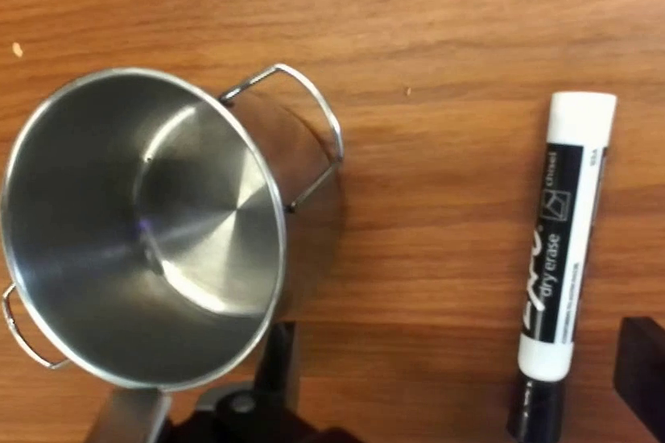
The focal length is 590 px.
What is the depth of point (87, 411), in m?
0.285
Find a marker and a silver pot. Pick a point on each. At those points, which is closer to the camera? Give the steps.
Marker: pixel (580, 109), depth ≈ 18.2 cm
Silver pot: pixel (169, 180), depth ≈ 24.4 cm
Comparison: 18.2 < 24.4
Closer to the camera: marker
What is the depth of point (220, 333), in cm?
22.4
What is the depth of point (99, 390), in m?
0.281
